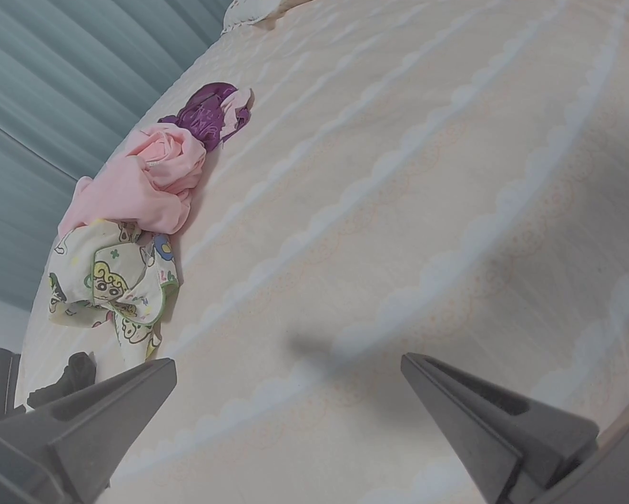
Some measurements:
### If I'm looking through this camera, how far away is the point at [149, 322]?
About 18.5 cm

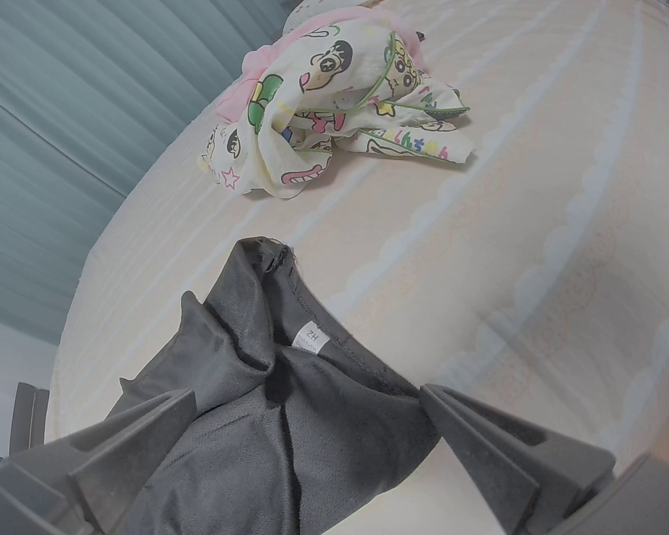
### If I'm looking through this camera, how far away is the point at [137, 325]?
About 26.7 cm

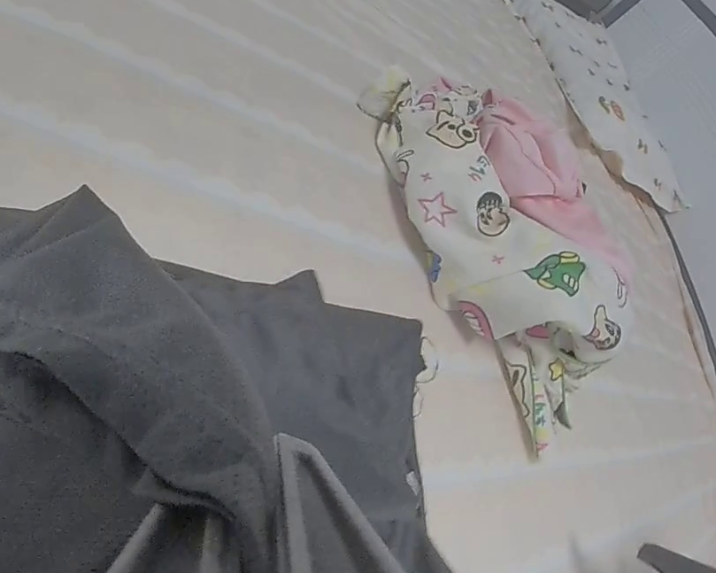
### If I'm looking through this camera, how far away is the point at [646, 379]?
About 62.5 cm

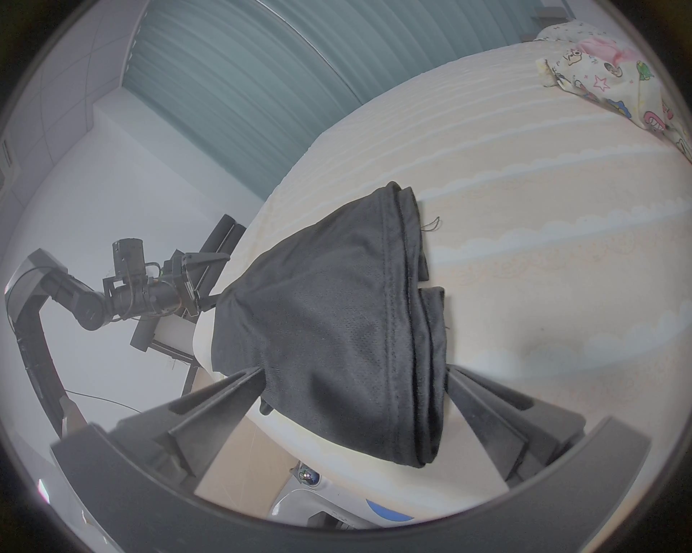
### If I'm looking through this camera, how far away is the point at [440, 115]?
About 23.9 cm

